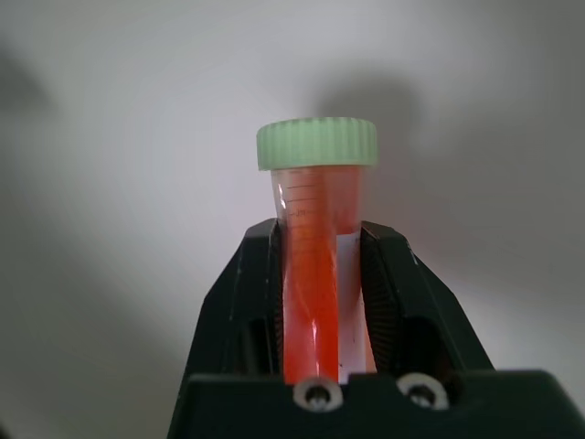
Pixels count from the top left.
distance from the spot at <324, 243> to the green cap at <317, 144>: 0.024 meters.
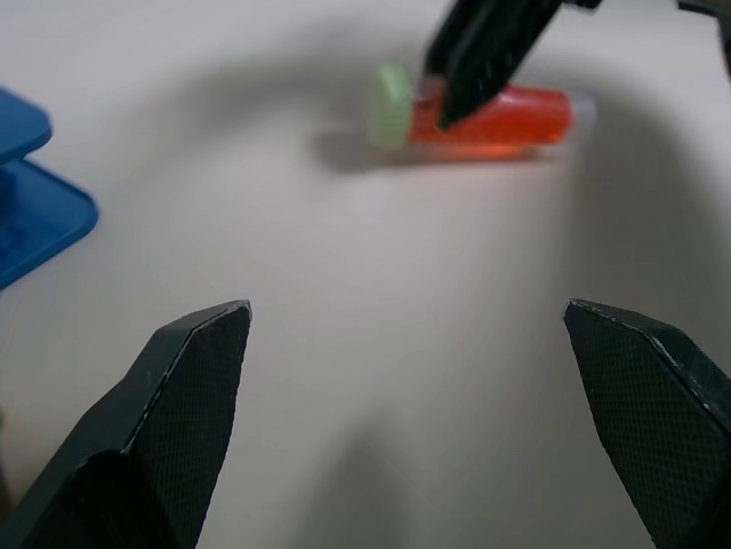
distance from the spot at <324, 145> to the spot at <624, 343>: 0.168 meters.
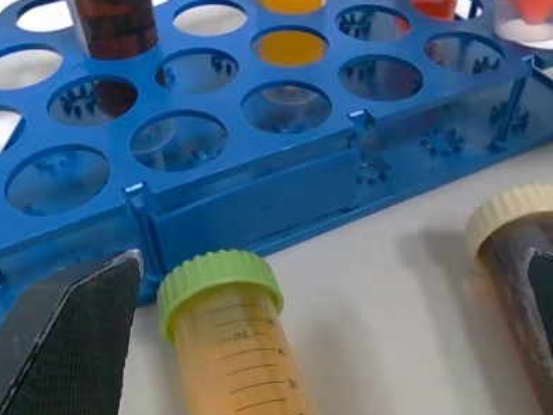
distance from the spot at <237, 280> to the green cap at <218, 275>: 0.005 meters.
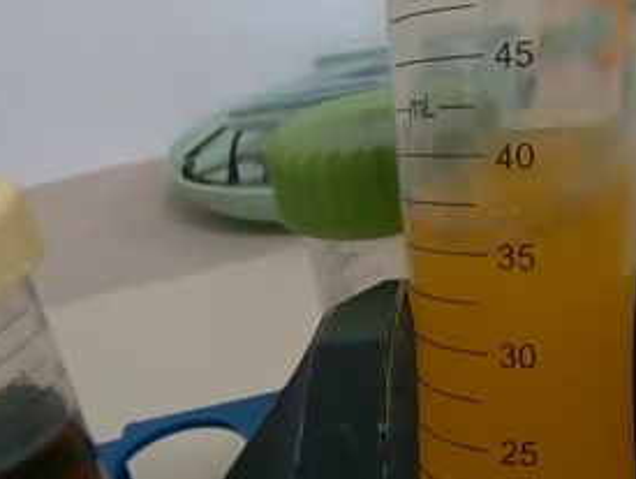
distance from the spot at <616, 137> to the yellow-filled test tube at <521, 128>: 0.009 meters.
